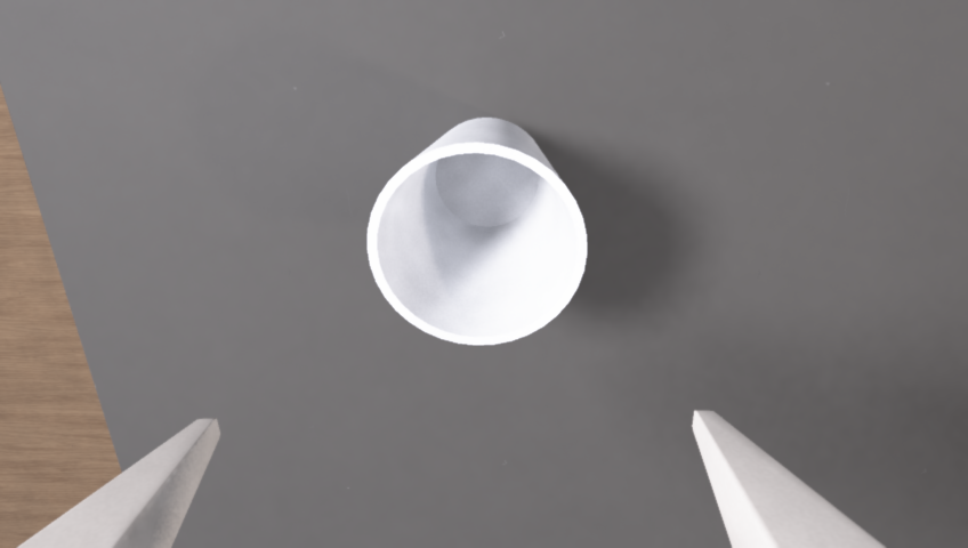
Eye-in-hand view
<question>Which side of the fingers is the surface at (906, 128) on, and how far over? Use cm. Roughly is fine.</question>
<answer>Approximately 18 cm right.</answer>
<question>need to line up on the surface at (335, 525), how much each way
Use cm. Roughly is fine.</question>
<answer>8 cm left and 21 cm down to line up with the surface at (335, 525).</answer>
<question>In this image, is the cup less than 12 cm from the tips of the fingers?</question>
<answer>no</answer>
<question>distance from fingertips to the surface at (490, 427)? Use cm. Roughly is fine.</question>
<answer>It measures 22 cm.</answer>
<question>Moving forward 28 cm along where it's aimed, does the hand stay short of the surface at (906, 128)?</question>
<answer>no</answer>
